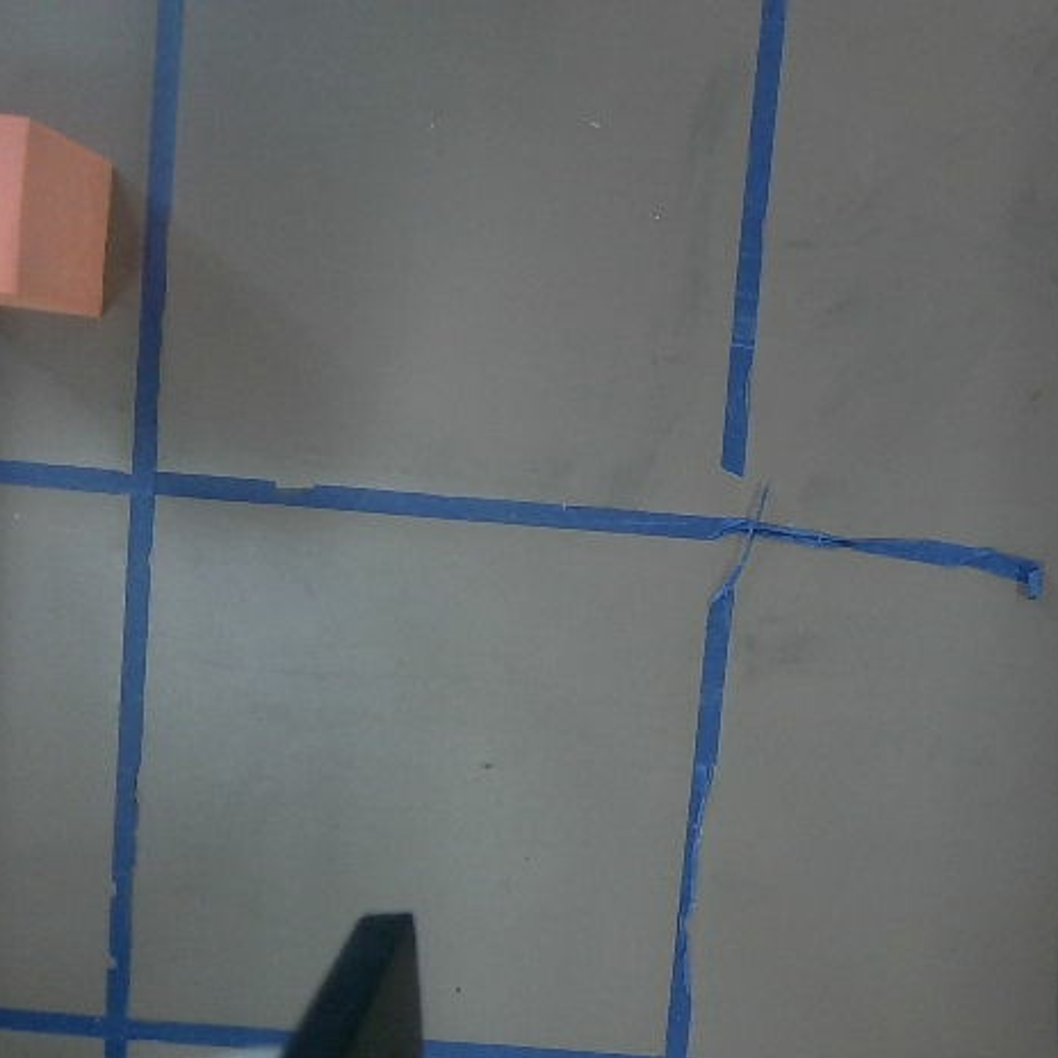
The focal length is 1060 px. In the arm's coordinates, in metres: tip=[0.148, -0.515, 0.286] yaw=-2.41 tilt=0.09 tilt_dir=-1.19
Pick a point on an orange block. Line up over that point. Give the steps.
Orange block: pixel (14, 194)
Going straight down, the gripper lands at: (670, 669)
Error right in the picture: about -0.229 m
Error up in the picture: about 0.185 m
Picture right, in the arm's axes = (cos(yaw), sin(yaw)) = (cos(-2.41), sin(-2.41)) = (-0.744, -0.668)
Picture up, in the arm's axes = (-sin(yaw), cos(yaw)) = (0.668, -0.744)
Move = error right * picture right + error up * picture up = -0.229 * (-0.744, -0.668) + 0.185 * (0.668, -0.744) = (0.294, 0.015) m
Target = tip + move = (0.148, -0.515) + (0.294, 0.015) = (0.442, -0.500) m
Distance to move = sqrt(0.294^2 + 0.015^2) = 0.294 m
Already lined up (within 0.02 m)? 0.294 >= 0.02, so no
